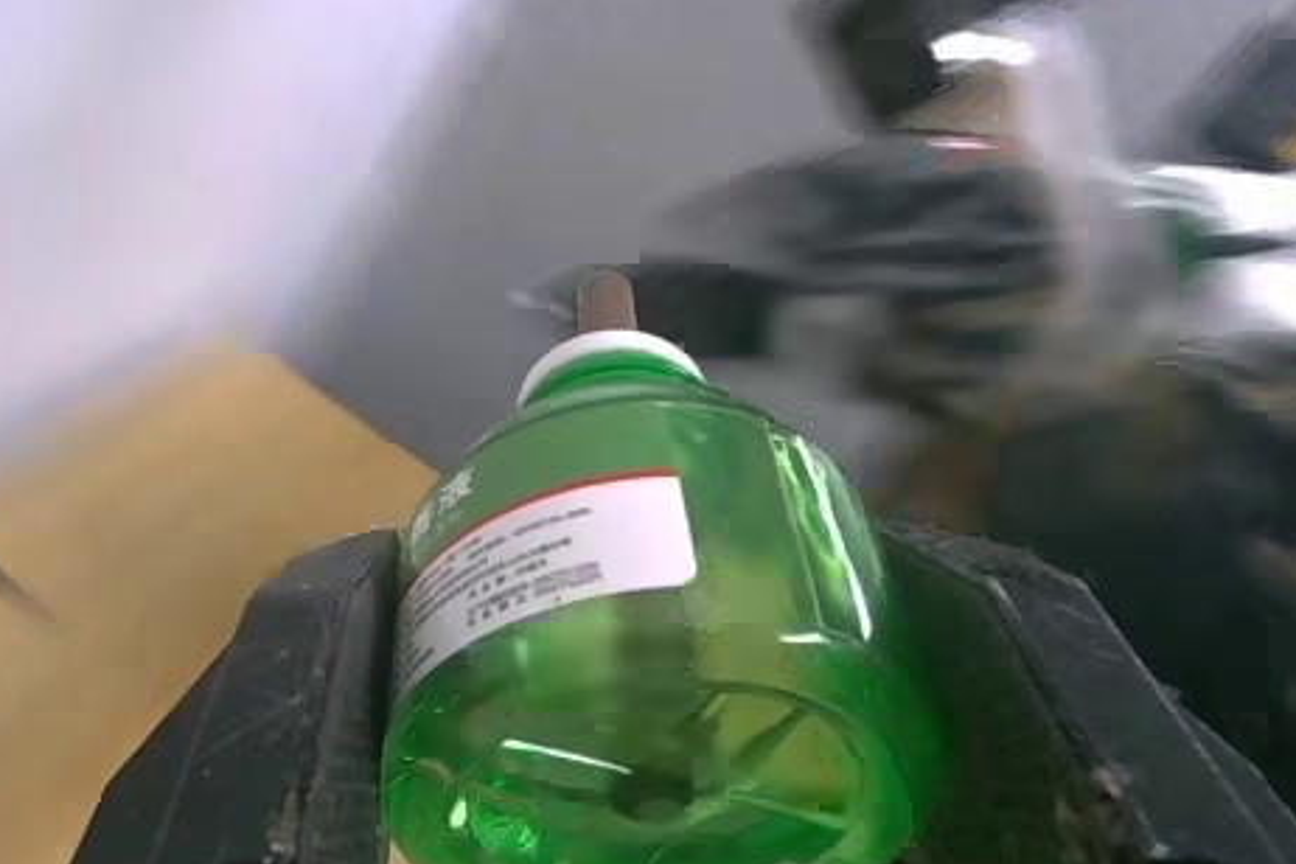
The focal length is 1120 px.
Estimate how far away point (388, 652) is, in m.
0.09
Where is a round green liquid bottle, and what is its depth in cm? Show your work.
Position in the image: (666, 727)
Edges: (403, 615), (909, 662)
Apparent size = sqrt((909 - 403)**2 + (662 - 615)**2) = 508 px
Actual size ~ 3.6 cm
Depth = focal length * actual size / apparent size = 1120 * 3.6 / 508 = 7.9 cm
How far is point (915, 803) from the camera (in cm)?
8.0
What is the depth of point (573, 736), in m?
0.07
